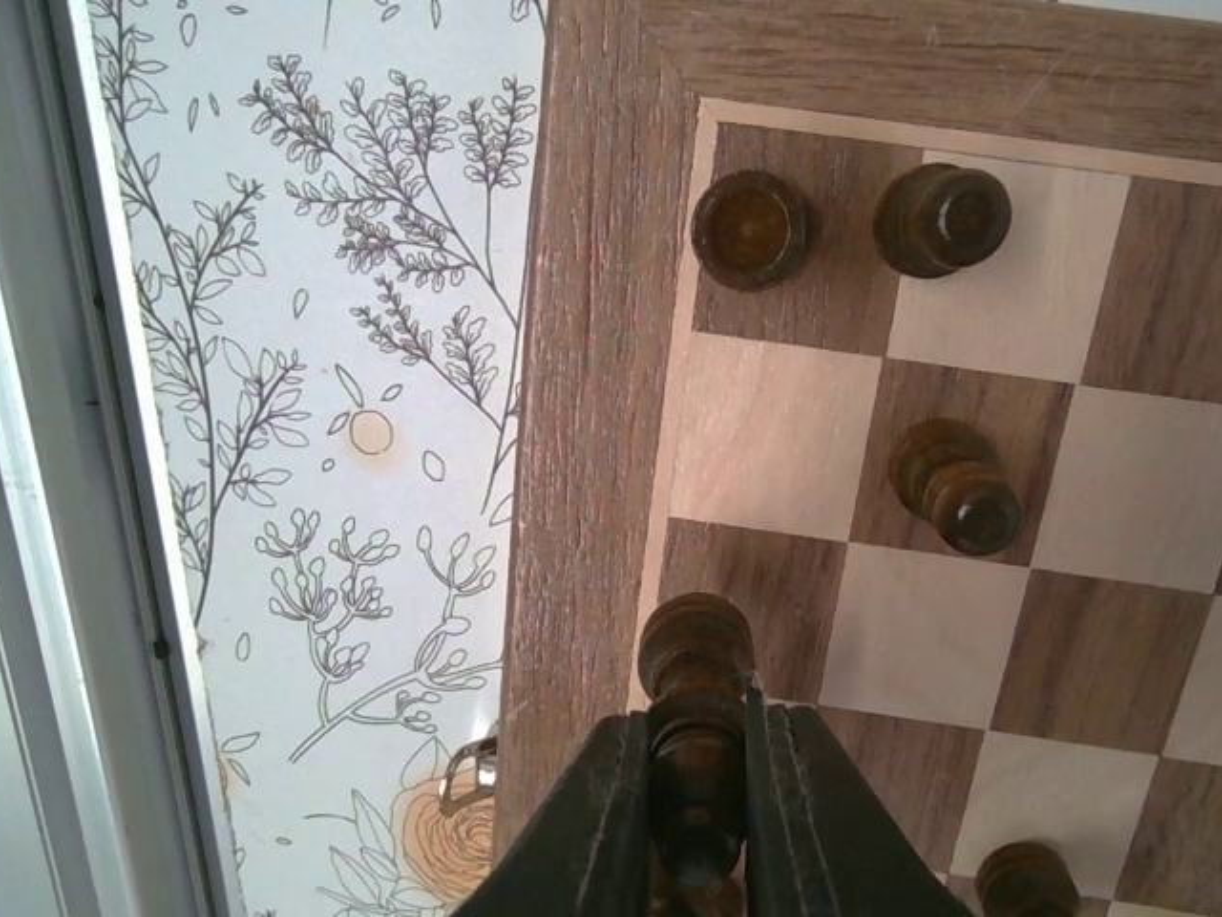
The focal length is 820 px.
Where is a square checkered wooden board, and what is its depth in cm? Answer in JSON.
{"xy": [1205, 352], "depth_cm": 12.3}
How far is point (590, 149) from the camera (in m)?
0.122
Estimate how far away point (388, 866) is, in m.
0.189
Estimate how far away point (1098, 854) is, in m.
0.147
